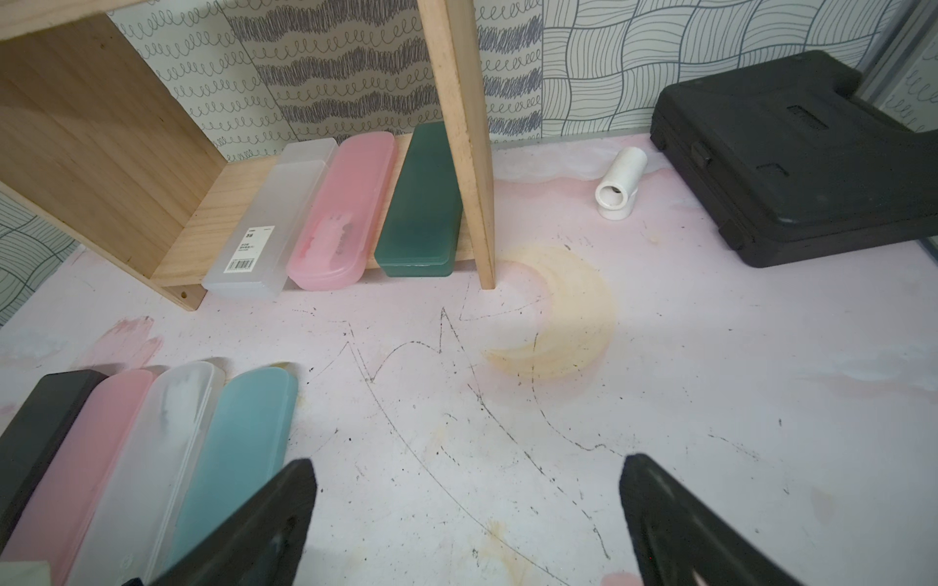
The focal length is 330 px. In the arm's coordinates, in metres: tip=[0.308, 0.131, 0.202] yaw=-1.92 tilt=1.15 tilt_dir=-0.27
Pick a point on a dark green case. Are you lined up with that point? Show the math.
Dark green case: at (415, 251)
Where the gripper would land if lowered vertically: (509, 532)
Error right in the image ≈ -0.062 m
Error up in the image ≈ 0.184 m
Image right, in the arm's axes = (cos(yaw), sin(yaw)) = (cos(-1.92), sin(-1.92)) = (-0.342, -0.940)
Image up, in the arm's axes = (-sin(yaw), cos(yaw)) = (0.940, -0.342)
Move = error right × image right + error up × image up = -0.062 × (-0.342, -0.940) + 0.184 × (0.940, -0.342) = (0.194, -0.005) m
New position = tip + move = (0.308, 0.131) + (0.194, -0.005) = (0.502, 0.126) m
Length of the move = √(0.194² + (-0.005)²) = 0.194 m
Lined up (within 0.02 m)? 0.194 ≥ 0.02, so no
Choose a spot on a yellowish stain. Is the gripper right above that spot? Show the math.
Yellowish stain: at (574, 336)
Where the gripper would land if lowered vertically: (509, 532)
Error right in the image ≈ 0.074 m
Error up in the image ≈ 0.143 m
Image right, in the arm's axes = (cos(yaw), sin(yaw)) = (cos(-1.92), sin(-1.92)) = (-0.342, -0.940)
Image up, in the arm's axes = (-sin(yaw), cos(yaw)) = (0.940, -0.342)
Move = error right × image right + error up × image up = 0.074 × (-0.342, -0.940) + 0.143 × (0.940, -0.342) = (0.109, -0.118) m
New position = tip + move = (0.308, 0.131) + (0.109, -0.118) = (0.417, 0.013) m
Length of the move = √(0.109² + (-0.118)²) = 0.161 m
Lined up (within 0.02 m)? 0.161 ≥ 0.02, so no
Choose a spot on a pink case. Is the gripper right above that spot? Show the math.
Pink case: at (327, 263)
Where the gripper would land if lowered vertically: (509, 532)
Error right in the image ≈ -0.150 m
Error up in the image ≈ 0.189 m
Image right, in the arm's axes = (cos(yaw), sin(yaw)) = (cos(-1.92), sin(-1.92)) = (-0.342, -0.940)
Image up, in the arm's axes = (-sin(yaw), cos(yaw)) = (0.940, -0.342)
Move = error right × image right + error up × image up = -0.150 × (-0.342, -0.940) + 0.189 × (0.940, -0.342) = (0.229, 0.076) m
New position = tip + move = (0.308, 0.131) + (0.229, 0.076) = (0.537, 0.207) m
Length of the move = √(0.229² + 0.076²) = 0.241 m
Lined up (within 0.02 m)? 0.241 ≥ 0.02, so no
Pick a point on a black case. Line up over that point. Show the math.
Black case: at (812, 179)
Where the gripper would land if lowered vertically: (509, 532)
Error right in the image ≈ 0.286 m
Error up in the image ≈ 0.228 m
Image right, in the arm's axes = (cos(yaw), sin(yaw)) = (cos(-1.92), sin(-1.92)) = (-0.342, -0.940)
Image up, in the arm's axes = (-sin(yaw), cos(yaw)) = (0.940, -0.342)
Move = error right × image right + error up × image up = 0.286 × (-0.342, -0.940) + 0.228 × (0.940, -0.342) = (0.117, -0.347) m
New position = tip + move = (0.308, 0.131) + (0.117, -0.347) = (0.425, -0.216) m
Length of the move = √(0.117² + (-0.347)²) = 0.366 m
Already lined up (within 0.02 m)? 0.366 ≥ 0.02, so no
